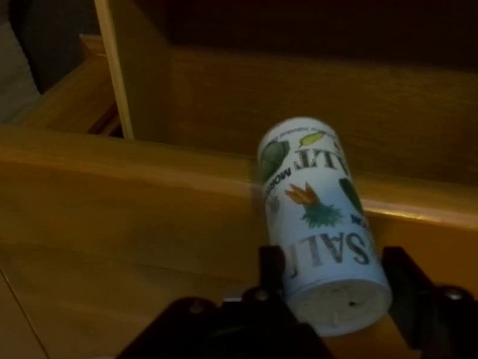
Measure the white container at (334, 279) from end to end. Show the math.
Physical size ≈ 9.0 cm
Edges: (280, 123), (350, 331)
Size in the image = √((350 - 280)² + (331 - 123)²) = 219 px
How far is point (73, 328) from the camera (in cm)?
41.6
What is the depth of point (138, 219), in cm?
29.5
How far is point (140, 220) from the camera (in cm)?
29.6
